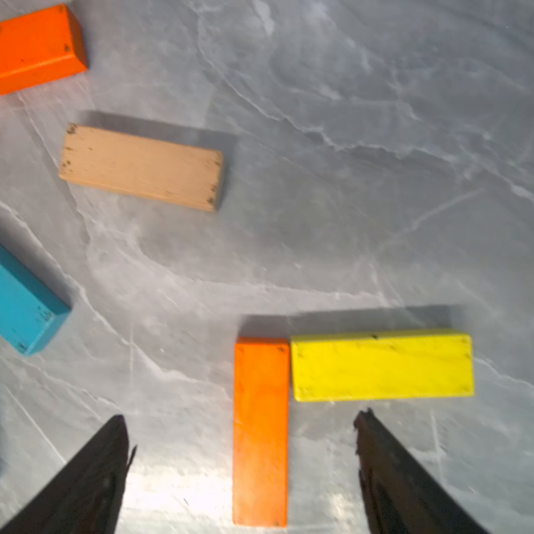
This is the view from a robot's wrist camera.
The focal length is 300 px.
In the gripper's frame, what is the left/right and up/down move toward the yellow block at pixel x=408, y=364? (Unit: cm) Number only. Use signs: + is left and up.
[-8.3, -2.4]
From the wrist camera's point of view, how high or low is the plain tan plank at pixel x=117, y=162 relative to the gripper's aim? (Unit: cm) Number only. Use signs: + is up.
5.9
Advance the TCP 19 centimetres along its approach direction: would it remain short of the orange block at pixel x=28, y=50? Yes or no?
No
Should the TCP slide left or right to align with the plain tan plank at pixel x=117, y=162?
left
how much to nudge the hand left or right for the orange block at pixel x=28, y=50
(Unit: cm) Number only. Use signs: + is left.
12.5
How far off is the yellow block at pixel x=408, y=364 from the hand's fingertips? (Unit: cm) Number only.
10.2
